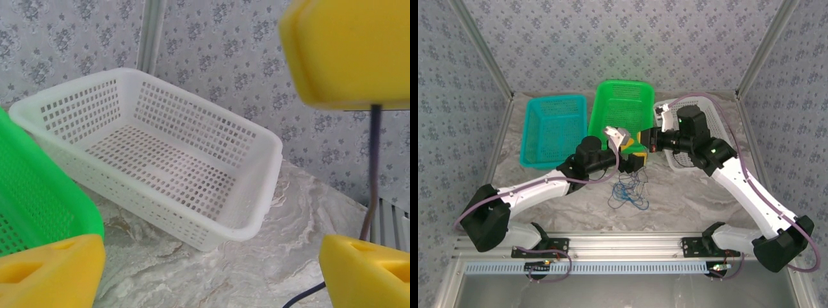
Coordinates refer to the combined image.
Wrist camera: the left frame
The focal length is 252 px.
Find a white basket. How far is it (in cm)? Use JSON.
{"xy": [193, 161], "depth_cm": 49.3}
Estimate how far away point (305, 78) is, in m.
0.041
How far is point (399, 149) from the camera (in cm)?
54.0
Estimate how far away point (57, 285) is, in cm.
6.8
